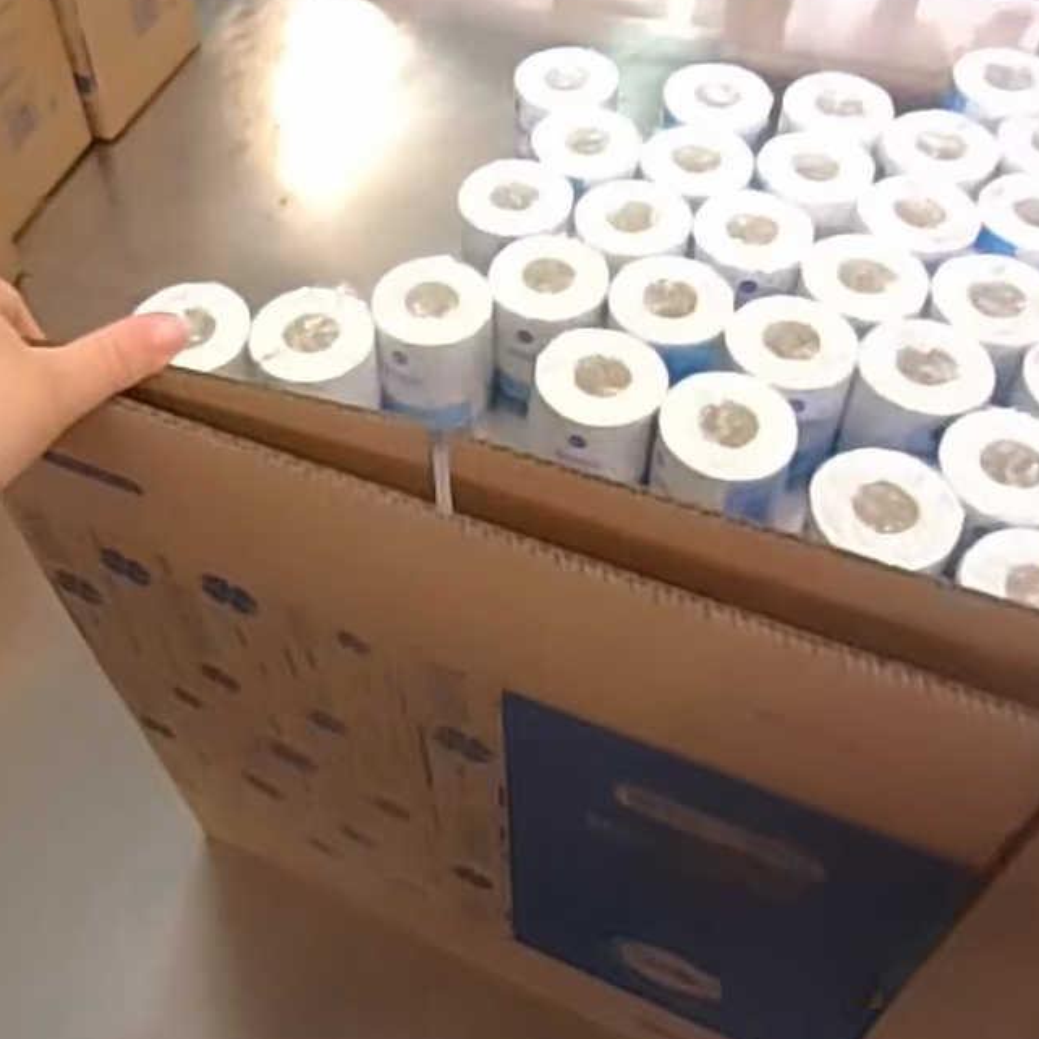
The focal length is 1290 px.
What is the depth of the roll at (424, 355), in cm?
108.5
